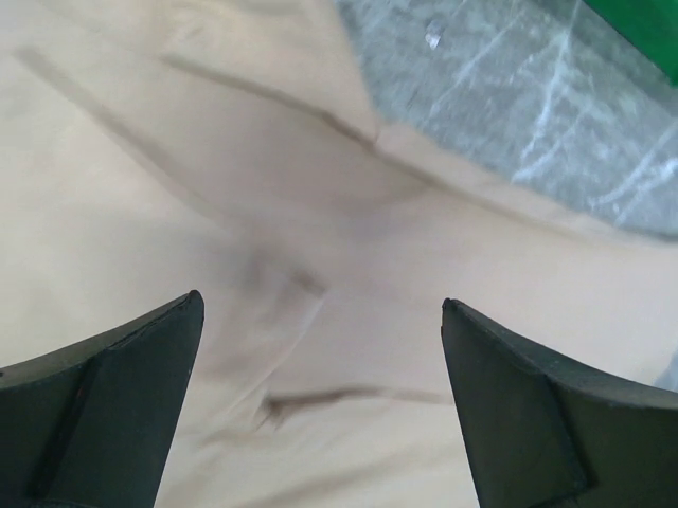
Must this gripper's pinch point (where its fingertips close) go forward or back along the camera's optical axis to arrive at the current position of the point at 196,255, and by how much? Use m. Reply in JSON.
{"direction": "forward", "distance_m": 0.064}

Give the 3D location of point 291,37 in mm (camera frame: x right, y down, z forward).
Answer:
(-21, -102, 192)

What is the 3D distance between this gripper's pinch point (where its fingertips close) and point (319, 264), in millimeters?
91

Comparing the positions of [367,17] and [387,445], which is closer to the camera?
[367,17]

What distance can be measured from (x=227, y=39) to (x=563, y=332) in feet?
1.069

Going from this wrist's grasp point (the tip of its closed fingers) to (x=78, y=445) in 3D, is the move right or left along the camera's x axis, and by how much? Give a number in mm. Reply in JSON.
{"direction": "left", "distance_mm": 45}

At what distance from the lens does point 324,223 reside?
23.2 cm

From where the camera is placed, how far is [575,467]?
0.065 m

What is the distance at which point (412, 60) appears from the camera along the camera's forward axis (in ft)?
0.708

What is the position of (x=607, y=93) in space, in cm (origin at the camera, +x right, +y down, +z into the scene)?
(17.7, -10.7, 26.8)

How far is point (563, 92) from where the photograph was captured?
256 millimetres

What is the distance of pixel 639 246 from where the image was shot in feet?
1.101

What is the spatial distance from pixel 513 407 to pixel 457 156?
0.185 metres

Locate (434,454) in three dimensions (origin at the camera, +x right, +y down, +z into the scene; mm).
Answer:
(80, 163, 340)

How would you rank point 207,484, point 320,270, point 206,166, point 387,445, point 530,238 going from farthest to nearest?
1. point 387,445
2. point 530,238
3. point 207,484
4. point 320,270
5. point 206,166

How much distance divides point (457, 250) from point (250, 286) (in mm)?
134

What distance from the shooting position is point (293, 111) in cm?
20.4

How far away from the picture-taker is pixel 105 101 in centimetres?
17.6

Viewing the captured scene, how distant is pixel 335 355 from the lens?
0.267m

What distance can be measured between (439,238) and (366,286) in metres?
0.056

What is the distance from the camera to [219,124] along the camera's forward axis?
0.195 metres

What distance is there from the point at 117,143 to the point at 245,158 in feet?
0.186

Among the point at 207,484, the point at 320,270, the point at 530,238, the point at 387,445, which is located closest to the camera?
the point at 320,270

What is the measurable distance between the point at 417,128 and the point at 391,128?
1.7cm

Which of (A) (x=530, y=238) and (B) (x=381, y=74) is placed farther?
(A) (x=530, y=238)

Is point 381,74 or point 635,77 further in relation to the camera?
point 635,77

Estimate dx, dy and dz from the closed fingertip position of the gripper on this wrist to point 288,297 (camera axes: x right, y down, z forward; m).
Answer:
(-0.022, 0.006, 0.091)
